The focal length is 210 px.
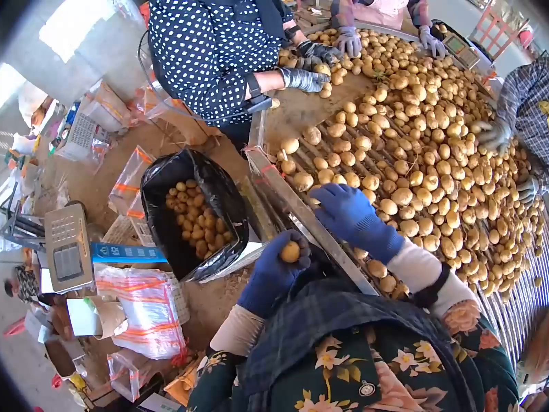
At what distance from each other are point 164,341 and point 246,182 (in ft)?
3.016

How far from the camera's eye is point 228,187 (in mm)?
675

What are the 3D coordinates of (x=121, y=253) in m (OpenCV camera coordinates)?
(-0.541, 0.161, 0.587)

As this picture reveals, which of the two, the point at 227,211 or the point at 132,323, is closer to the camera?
the point at 227,211

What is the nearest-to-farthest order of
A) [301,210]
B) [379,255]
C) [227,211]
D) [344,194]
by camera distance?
1. [379,255]
2. [344,194]
3. [301,210]
4. [227,211]

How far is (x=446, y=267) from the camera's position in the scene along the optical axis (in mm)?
244

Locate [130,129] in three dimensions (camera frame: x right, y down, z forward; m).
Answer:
(-1.355, -0.720, 1.541)

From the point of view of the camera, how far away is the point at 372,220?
1.023ft

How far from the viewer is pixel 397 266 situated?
27.6 cm

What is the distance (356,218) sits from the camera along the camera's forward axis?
31.3 centimetres

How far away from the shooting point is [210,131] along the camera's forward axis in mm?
1419

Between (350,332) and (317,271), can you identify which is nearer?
(350,332)

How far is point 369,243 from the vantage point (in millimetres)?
303

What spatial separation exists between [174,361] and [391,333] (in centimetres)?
117.9

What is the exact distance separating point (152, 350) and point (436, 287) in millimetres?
1171

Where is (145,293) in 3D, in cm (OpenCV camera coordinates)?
(-66.5, 43.7, 86.1)

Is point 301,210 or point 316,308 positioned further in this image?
point 301,210

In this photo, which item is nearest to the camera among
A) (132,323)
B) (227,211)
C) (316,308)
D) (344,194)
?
(316,308)

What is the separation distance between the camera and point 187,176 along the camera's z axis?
0.834m

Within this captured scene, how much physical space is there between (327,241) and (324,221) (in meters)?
0.069

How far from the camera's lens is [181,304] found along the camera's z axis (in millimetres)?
1205

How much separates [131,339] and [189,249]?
1.973ft

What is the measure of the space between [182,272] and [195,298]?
59.7 cm
